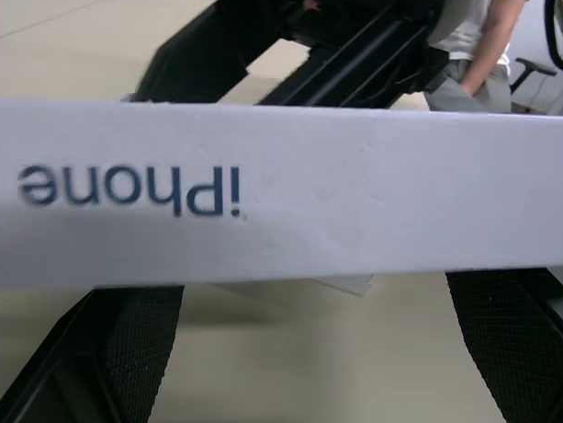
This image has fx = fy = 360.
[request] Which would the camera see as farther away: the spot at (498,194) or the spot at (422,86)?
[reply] the spot at (422,86)
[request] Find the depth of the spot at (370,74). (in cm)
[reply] 9.6 cm
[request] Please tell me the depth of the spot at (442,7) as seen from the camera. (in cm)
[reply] 11.4 cm
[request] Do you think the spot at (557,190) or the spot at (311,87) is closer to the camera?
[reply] the spot at (557,190)
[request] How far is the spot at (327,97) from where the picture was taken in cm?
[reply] 9.1 cm
